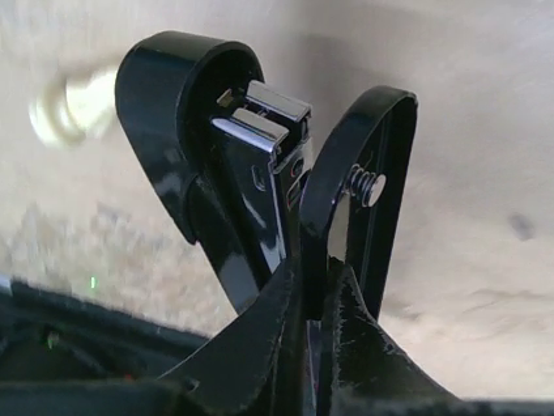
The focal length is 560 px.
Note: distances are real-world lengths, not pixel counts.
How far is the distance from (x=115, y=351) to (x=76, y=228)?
9.1cm

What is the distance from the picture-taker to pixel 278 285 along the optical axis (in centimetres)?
12.2

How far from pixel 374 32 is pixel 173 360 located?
0.755 ft

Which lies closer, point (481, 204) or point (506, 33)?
point (506, 33)

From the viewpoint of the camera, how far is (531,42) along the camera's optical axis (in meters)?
0.154

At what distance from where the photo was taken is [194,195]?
0.136 meters

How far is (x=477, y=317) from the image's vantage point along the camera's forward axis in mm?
244

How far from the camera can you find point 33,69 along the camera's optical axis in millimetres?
225

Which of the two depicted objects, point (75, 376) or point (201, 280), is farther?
point (75, 376)

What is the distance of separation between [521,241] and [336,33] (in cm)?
10.7

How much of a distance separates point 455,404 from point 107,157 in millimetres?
230

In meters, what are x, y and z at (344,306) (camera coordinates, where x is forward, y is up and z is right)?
(0.107, -0.019, 0.013)

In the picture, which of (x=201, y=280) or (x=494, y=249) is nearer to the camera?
(x=494, y=249)

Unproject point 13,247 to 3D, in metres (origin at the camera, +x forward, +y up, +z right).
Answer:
(0.318, -0.021, -0.138)

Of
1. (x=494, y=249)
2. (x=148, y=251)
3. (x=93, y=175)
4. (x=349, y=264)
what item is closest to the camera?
(x=349, y=264)

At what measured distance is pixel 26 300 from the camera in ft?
1.133

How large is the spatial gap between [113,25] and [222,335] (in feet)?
0.461

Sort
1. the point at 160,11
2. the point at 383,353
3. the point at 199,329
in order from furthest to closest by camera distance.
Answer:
1. the point at 199,329
2. the point at 160,11
3. the point at 383,353

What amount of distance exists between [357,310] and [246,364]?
1.16 inches

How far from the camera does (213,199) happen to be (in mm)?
135

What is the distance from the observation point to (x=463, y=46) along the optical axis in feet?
0.532

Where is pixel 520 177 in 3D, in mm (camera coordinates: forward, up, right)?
(187, 11, 85)

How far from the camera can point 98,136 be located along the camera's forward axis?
0.239 meters
